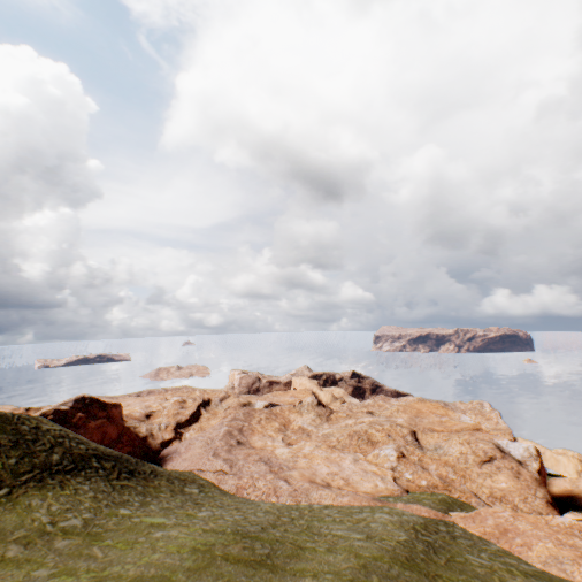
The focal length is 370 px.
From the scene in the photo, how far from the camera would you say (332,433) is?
165ft

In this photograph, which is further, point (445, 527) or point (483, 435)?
point (483, 435)

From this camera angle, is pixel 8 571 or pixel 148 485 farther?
pixel 148 485

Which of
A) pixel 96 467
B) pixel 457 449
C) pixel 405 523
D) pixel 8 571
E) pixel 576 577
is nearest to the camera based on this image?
pixel 8 571

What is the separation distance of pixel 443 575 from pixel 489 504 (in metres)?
21.6

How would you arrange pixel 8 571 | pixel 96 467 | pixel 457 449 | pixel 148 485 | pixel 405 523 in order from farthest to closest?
1. pixel 457 449
2. pixel 148 485
3. pixel 96 467
4. pixel 405 523
5. pixel 8 571

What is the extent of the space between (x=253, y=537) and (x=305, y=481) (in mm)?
15213

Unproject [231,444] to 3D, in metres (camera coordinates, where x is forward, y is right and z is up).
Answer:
(45.31, -7.02, -18.61)

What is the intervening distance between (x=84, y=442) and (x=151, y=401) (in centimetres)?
4579

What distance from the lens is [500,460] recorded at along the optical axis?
126ft

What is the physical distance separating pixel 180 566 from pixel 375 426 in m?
35.2

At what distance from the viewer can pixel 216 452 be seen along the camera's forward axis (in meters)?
42.4

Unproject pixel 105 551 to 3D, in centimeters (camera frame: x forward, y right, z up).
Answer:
(1733, -830, -1176)

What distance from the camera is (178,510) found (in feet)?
80.0

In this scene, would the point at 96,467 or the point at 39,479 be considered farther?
the point at 96,467

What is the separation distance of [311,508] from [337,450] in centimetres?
1468

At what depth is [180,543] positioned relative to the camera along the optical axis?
18074 mm

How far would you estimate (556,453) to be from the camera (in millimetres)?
59107

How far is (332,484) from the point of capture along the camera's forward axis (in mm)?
34305

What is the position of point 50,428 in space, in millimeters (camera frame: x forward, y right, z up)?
(28281, -17854, -10350)

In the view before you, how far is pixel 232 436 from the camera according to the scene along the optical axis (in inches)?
1879

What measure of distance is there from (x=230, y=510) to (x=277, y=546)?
8.75m

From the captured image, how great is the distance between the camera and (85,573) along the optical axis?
1529 cm
